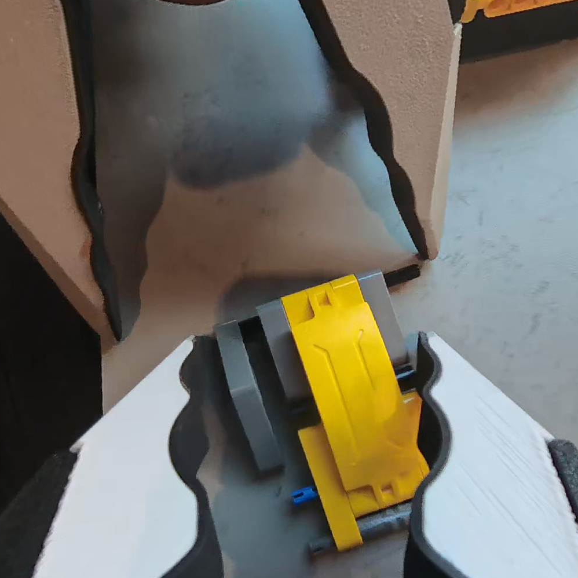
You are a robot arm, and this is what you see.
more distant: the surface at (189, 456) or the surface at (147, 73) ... surface at (147, 73)
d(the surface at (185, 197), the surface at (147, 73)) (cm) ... 4.9
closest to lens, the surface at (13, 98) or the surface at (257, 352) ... surface at (13, 98)
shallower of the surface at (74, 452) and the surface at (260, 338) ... surface at (74, 452)
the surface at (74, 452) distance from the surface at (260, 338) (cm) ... 7.5
